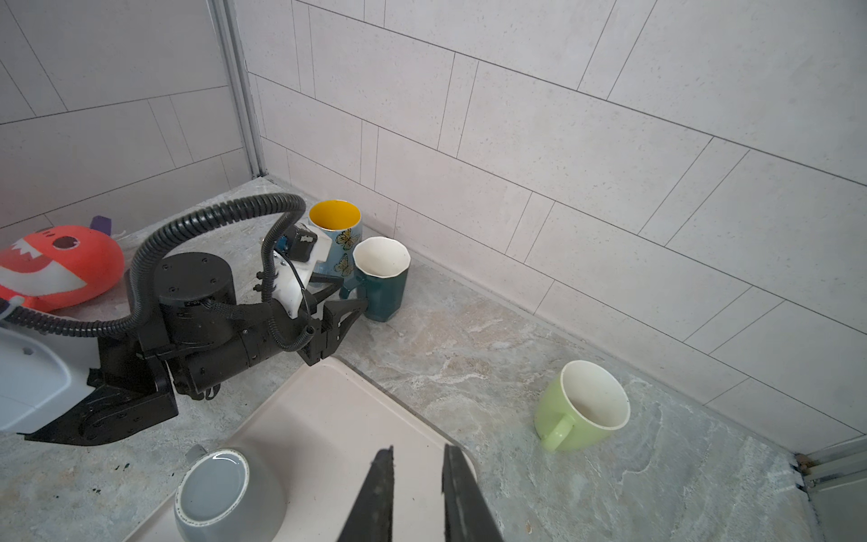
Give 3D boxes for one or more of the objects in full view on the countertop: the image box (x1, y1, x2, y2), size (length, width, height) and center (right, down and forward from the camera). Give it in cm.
1. light green mug: [534, 360, 630, 452], [11.7, 8.4, 10.4], [16.6, 17.5, 39.1] cm

